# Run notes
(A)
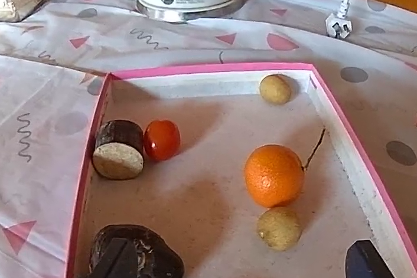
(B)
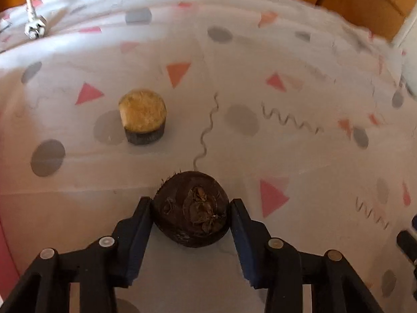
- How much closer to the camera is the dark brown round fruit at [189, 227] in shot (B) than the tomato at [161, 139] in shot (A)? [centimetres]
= 14.5
